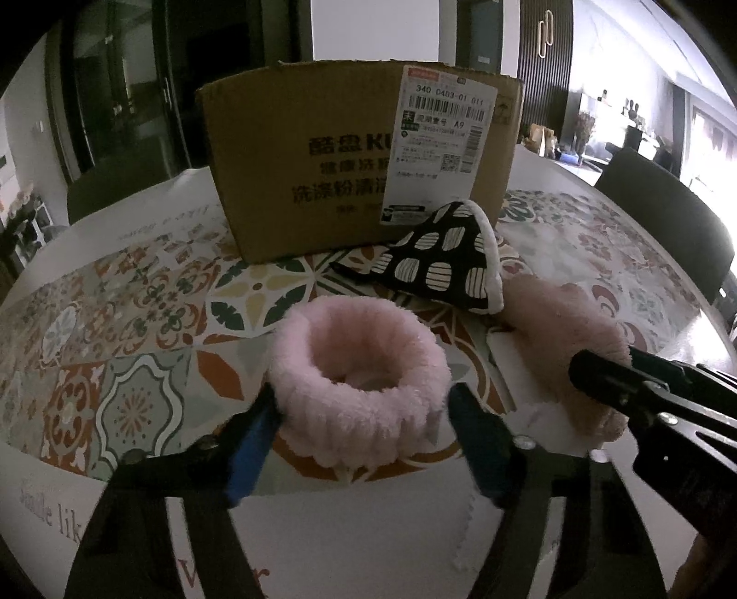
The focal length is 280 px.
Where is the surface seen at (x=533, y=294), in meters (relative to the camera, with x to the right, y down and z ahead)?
(0.102, -0.012, 0.150)

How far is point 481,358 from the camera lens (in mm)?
160

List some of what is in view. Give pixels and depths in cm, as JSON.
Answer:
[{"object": "bench", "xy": [544, 171], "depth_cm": 42.7}, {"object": "white shipping label", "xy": [438, 138], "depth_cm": 16.9}, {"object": "brown cardboard box", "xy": [323, 175], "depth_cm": 17.7}]

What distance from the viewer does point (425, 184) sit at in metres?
0.197

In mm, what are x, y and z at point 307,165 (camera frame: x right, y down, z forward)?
(-38, -99, 169)

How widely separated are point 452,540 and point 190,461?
113 mm

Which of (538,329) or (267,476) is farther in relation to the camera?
(538,329)

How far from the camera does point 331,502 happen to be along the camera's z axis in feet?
0.359

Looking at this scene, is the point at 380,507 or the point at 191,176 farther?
the point at 191,176

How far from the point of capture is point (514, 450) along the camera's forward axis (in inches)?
2.67

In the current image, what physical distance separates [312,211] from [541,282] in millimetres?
166

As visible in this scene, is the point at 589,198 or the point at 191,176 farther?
the point at 191,176

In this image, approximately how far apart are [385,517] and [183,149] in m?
1.696

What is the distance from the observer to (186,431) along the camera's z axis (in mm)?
129

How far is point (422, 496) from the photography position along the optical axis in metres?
0.110

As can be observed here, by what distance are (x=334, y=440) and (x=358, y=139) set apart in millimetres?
174

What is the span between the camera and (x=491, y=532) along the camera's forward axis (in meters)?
0.093

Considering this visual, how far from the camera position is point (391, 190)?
7.74 inches
